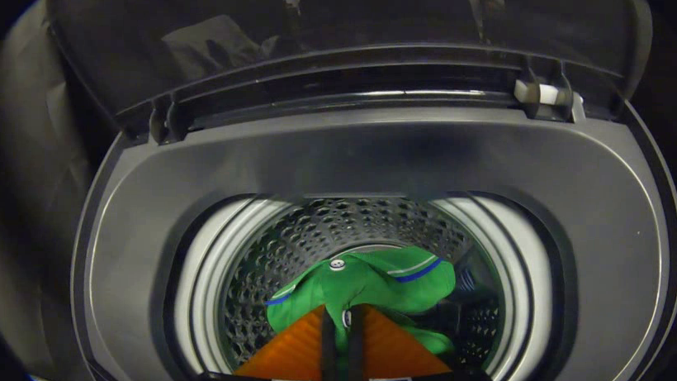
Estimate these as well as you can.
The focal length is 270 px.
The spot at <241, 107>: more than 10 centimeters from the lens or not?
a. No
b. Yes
b.
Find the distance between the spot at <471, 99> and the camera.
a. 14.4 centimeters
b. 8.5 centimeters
a.
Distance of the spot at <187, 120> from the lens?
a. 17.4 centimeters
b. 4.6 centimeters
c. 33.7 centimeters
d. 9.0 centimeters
a.
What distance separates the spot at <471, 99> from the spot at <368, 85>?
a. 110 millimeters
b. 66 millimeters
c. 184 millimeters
b.
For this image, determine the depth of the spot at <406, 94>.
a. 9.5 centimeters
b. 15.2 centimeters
b.
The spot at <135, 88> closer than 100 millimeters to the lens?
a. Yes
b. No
b.
